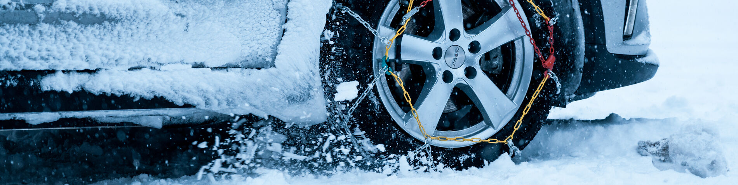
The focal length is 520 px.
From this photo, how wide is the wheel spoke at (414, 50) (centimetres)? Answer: 6.8 centimetres.
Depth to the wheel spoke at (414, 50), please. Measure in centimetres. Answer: 125.0 centimetres.
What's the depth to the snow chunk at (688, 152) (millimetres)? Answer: 1463 millimetres.
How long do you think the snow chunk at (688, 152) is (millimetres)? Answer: 246 millimetres.
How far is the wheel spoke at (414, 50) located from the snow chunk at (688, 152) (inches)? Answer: 34.0 inches.
